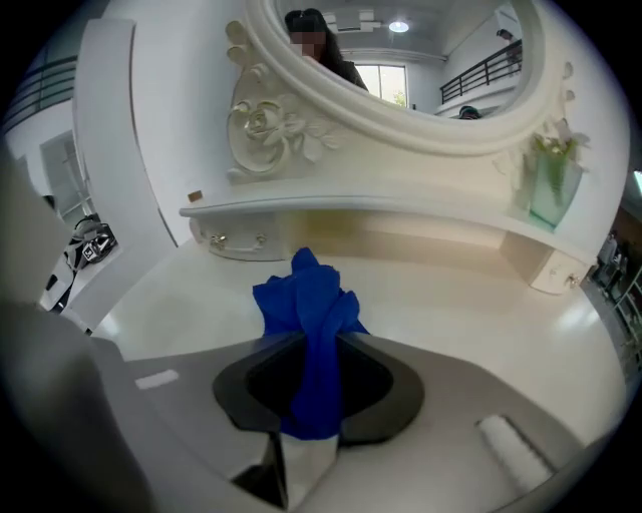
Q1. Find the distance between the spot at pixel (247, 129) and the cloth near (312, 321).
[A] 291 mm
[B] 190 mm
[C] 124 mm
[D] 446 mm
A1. A

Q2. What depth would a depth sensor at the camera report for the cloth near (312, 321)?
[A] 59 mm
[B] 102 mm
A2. B

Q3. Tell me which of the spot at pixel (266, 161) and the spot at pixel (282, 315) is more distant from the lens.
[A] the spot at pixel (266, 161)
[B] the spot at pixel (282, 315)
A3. A

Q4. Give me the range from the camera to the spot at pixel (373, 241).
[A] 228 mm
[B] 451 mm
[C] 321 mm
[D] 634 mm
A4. A

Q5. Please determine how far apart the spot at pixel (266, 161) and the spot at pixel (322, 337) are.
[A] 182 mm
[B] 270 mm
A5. B

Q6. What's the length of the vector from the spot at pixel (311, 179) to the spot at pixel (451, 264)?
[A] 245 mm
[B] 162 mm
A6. A

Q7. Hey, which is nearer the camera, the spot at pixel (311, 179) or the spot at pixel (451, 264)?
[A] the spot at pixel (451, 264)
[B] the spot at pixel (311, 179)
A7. A

